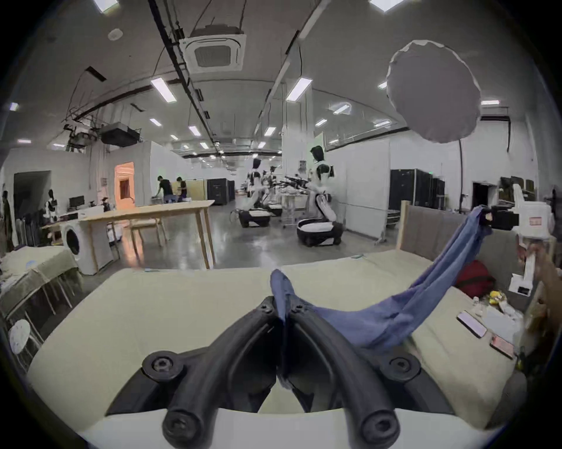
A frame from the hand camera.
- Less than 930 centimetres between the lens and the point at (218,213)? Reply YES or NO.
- YES
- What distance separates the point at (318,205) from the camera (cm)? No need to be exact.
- It's roughly 252 centimetres from the lens.
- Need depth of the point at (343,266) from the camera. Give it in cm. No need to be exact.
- The depth is 90 centimetres.
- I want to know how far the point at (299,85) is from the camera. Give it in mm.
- The depth is 3009 millimetres.
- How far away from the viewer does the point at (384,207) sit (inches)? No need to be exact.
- Roughly 96 inches.
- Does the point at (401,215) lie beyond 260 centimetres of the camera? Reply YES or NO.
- NO
